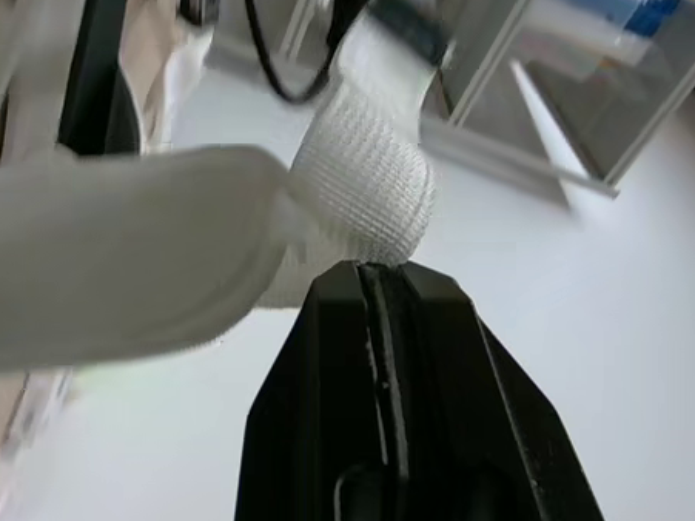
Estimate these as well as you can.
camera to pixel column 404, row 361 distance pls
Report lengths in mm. Depth: 70 millimeters.
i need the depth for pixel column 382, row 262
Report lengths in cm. Close to 9.8 centimeters.
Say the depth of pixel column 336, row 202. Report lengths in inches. About 3.9 inches from the camera.
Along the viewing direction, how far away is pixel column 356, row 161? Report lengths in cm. 9.9 centimeters from the camera.
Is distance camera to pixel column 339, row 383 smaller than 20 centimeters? Yes.
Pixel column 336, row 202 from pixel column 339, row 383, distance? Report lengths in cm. Approximately 4.0 centimeters.
